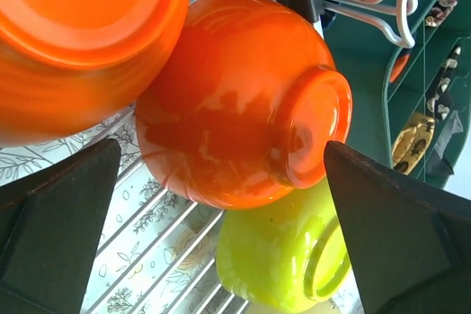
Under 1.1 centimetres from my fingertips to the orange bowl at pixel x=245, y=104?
No.
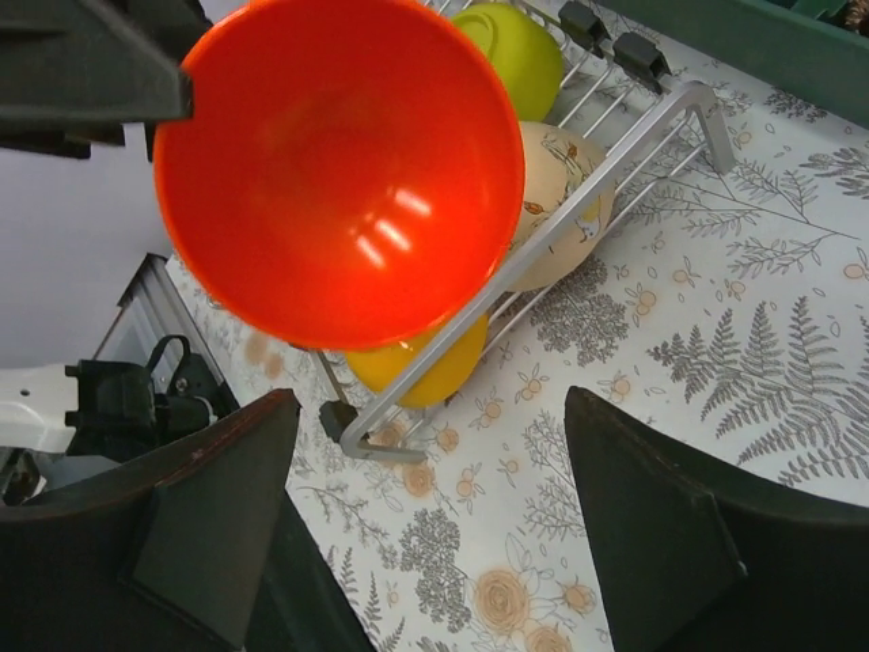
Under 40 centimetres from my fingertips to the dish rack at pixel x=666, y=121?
Yes.
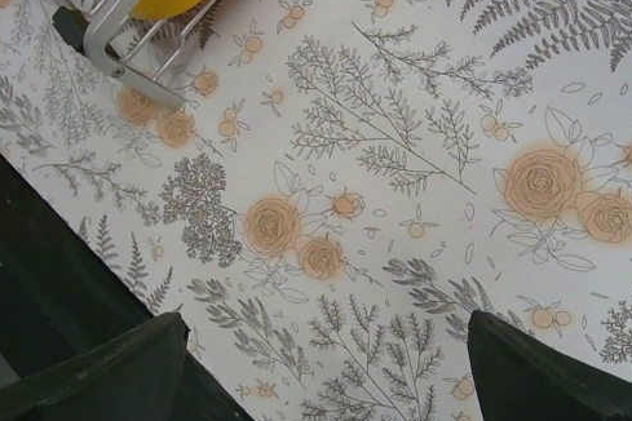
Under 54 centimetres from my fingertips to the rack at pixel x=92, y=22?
Yes.
